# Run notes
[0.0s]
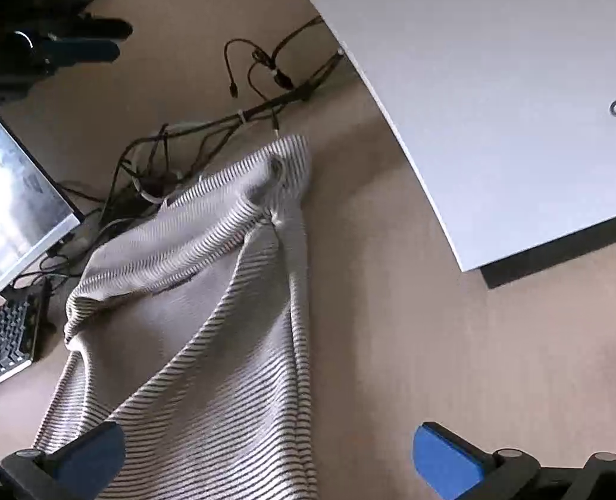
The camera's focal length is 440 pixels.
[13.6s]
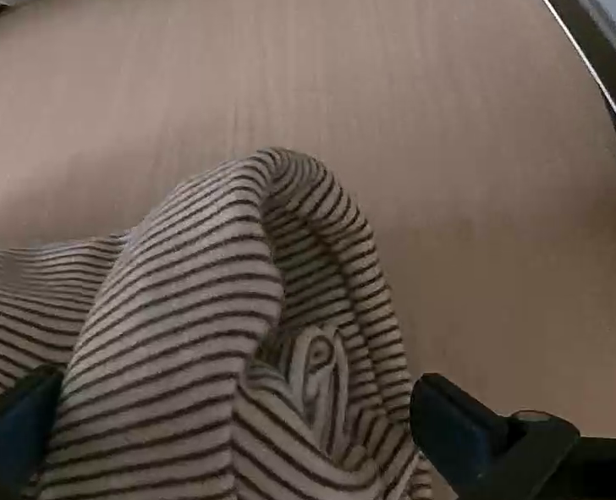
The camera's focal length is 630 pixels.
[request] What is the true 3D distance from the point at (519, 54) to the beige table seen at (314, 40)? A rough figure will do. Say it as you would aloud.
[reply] four inches
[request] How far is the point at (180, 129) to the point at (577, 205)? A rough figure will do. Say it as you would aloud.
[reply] seven inches
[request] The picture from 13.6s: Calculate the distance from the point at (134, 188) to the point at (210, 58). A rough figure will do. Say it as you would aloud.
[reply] four inches
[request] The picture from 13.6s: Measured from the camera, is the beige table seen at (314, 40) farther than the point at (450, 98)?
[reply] yes
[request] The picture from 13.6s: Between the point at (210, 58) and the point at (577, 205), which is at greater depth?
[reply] the point at (210, 58)
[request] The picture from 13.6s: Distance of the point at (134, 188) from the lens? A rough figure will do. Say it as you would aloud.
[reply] ten inches
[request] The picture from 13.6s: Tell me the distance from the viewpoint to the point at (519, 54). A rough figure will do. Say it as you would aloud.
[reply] eleven inches
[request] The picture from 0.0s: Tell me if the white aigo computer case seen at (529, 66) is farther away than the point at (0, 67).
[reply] no
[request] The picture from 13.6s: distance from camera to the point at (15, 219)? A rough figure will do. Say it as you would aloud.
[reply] ten inches
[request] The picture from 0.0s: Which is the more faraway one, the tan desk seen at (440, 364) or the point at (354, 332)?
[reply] the point at (354, 332)
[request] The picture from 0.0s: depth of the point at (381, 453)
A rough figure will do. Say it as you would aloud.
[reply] seven inches
